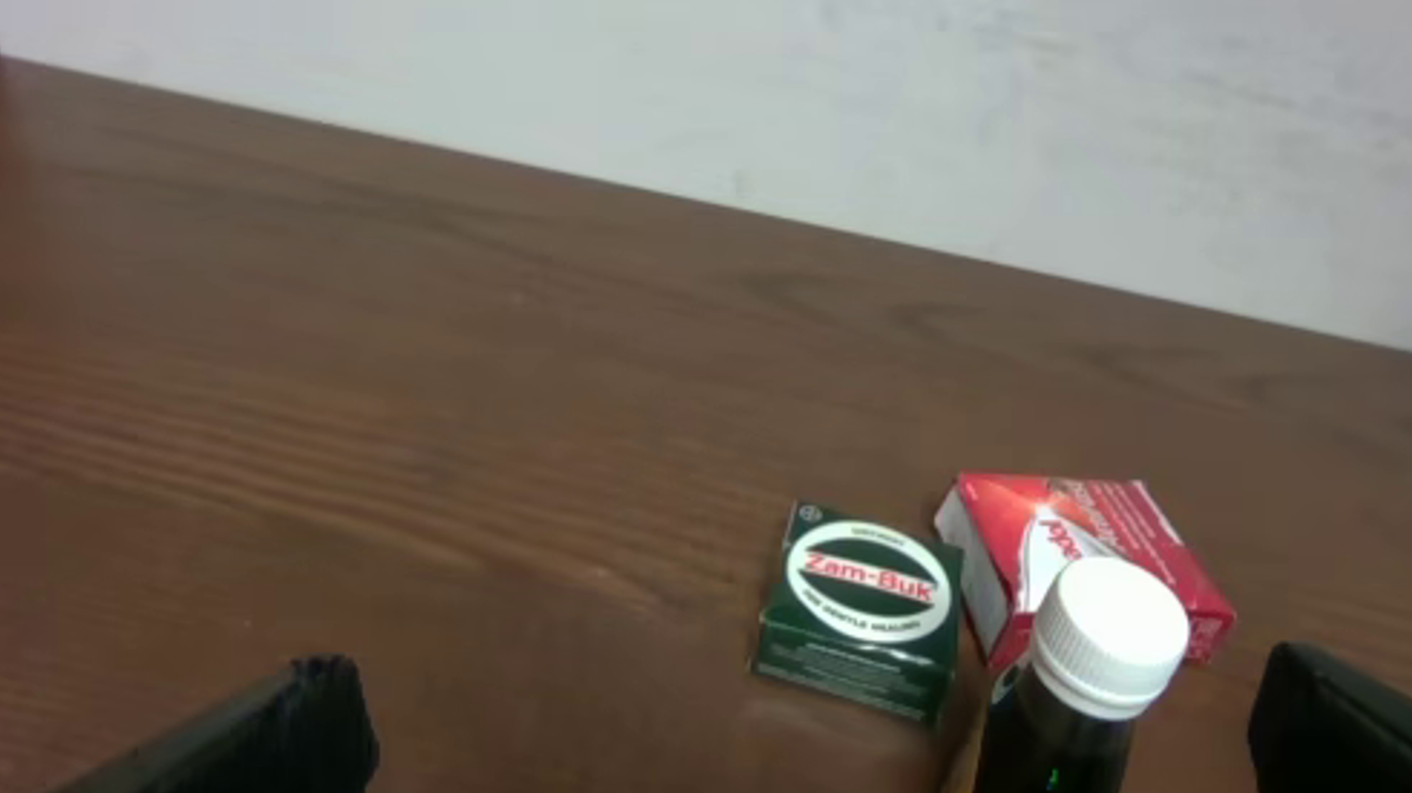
**Question:** What would you say the width of the green Zam-Buk box located at x=861, y=610 is?
**Answer:** 6.0cm

**Question:** How far does the camera sit from the green Zam-Buk box located at x=861, y=610?
**Answer:** 29.7cm

**Question:** The red box located at x=1022, y=521 is how far from the camera?
**Answer:** 33.5cm

